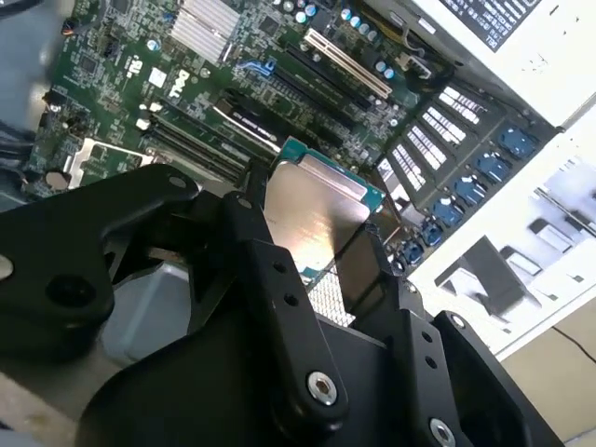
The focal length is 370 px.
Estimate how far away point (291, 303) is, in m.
0.080
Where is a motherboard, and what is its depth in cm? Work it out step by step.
Pixel: (199, 86)
Opposite edges: (45, 97), (422, 97)
Span in the image = 422 − 45 = 377 px
Actual span ≈ 33.5 cm
Distance from the camera = focal length × actual span / span in the image = 370 × 33.5 / 377 = 32.9 cm
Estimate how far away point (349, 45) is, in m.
0.306
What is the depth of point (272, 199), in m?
0.140
